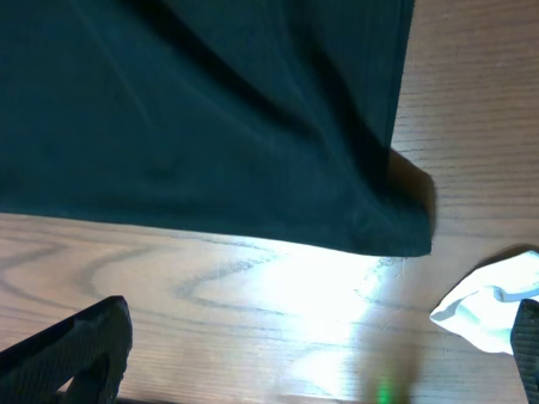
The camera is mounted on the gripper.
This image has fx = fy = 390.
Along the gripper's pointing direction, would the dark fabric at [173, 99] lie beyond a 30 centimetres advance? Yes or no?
no

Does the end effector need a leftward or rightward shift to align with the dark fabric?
left

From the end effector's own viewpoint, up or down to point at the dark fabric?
up

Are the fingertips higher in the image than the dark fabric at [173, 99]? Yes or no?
no

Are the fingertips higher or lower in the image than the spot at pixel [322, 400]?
higher

